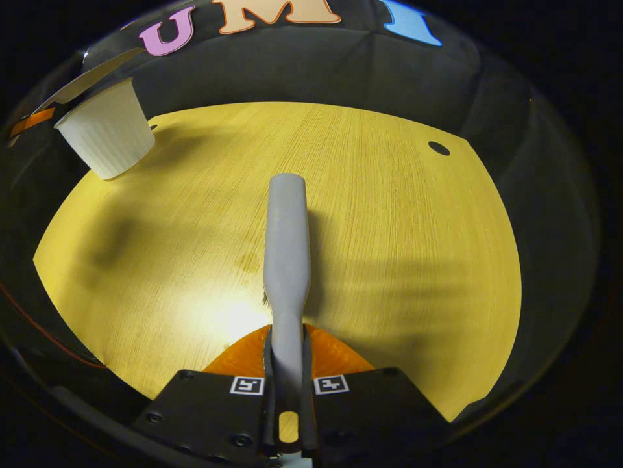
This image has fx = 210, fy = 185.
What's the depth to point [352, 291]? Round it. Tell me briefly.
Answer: About 16 cm from the camera.
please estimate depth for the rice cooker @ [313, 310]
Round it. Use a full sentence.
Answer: I can't answer that: there isn't a rice cooker in the photo.
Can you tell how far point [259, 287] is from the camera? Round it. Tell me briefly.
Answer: Estimated at 16 cm.
